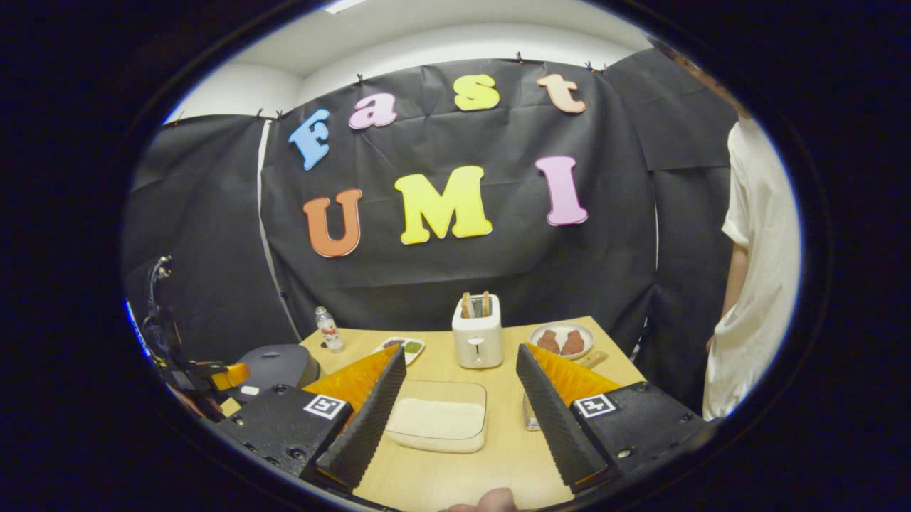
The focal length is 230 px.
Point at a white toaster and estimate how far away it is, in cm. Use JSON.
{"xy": [475, 331], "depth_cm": 53.6}
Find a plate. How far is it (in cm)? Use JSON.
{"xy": [561, 328], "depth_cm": 67.0}
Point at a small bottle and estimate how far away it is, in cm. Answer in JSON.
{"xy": [324, 318], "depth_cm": 63.6}
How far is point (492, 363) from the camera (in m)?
0.554
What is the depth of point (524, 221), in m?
0.822
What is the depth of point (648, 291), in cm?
78.3
